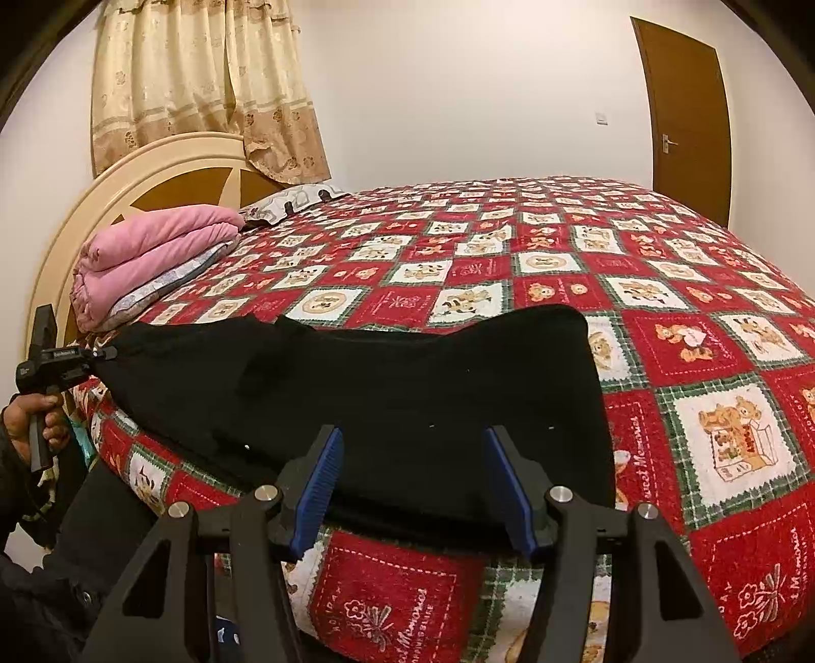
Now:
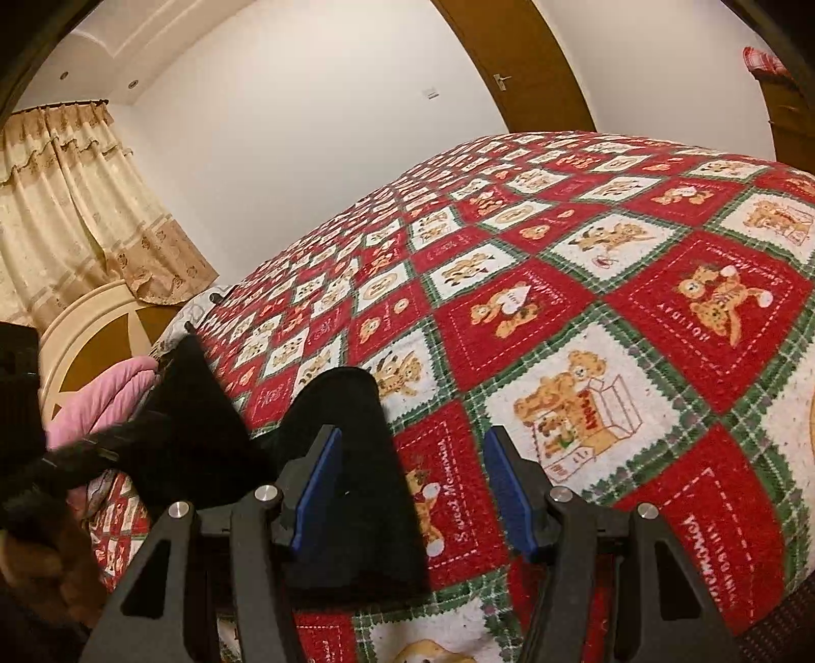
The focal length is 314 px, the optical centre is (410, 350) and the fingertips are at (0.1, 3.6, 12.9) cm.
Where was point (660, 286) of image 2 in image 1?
[793, 384]
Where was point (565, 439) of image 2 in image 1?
[732, 452]
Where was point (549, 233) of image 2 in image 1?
[713, 303]
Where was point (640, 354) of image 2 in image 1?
[779, 419]
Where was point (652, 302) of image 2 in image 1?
[788, 391]
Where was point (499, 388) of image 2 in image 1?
[685, 396]
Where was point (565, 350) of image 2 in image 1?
[734, 393]
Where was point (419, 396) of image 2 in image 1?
[611, 372]
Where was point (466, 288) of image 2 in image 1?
[648, 307]
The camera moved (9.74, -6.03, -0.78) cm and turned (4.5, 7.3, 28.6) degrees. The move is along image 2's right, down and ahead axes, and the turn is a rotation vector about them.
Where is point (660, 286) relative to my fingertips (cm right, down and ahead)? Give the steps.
Same point in image 1: (793, 384)
Lens distortion: too large to triangulate
Depth by eye ≈ 12.2 cm
Right of the camera ≈ 13.1 cm
Down from the camera ≈ -3.4 cm
Offset = (right, down, depth) − fingertips = (13.1, -3.4, 12.2) − (0.1, 3.6, 12.9) = (13.0, -7.0, -0.7) cm
If I closed now, would that point be between the fingertips? no
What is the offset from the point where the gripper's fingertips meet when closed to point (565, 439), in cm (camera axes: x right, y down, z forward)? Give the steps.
Same point in image 1: (732, 452)
Lens distortion: too large to triangulate
Depth by eye ≈ 11.4 cm
Right of the camera ≈ 6.4 cm
Down from the camera ≈ 3.6 cm
Offset = (right, down, depth) − fingertips = (6.4, 3.6, 11.4) − (0.1, 3.6, 12.9) = (6.3, 0.0, -1.5) cm
If I closed now, would that point be between the fingertips? no
